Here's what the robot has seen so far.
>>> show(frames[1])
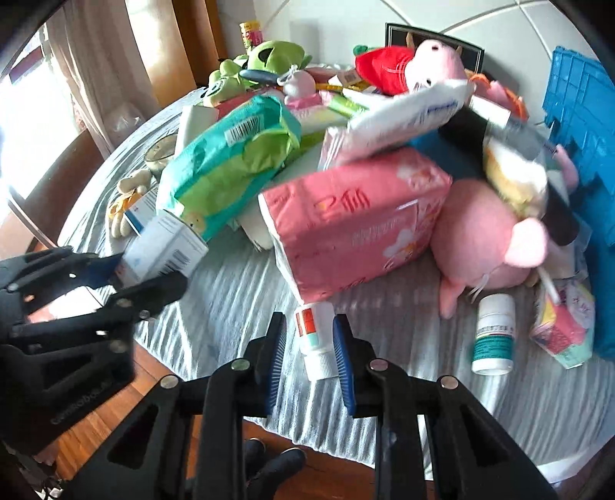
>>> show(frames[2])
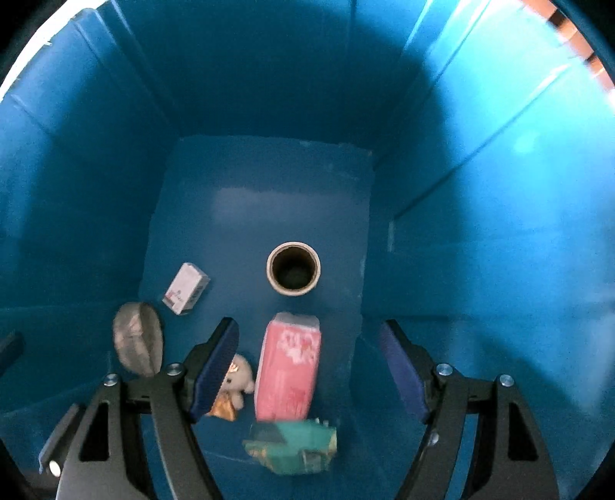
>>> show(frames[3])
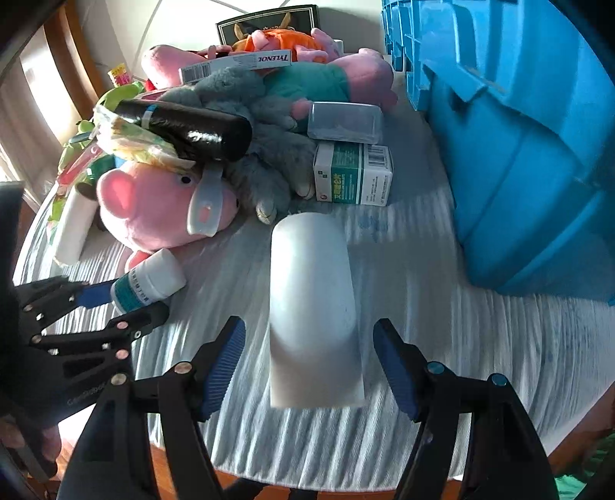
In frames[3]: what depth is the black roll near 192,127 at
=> 4.5 in from the camera.
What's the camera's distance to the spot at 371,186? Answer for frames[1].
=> Estimated at 5.4 in.
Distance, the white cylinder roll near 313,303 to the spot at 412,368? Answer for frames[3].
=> About 2.0 in.
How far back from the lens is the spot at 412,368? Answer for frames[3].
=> It's about 2.9 in away.
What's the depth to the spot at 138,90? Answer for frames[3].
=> The spot at 138,90 sits about 13.5 in away.
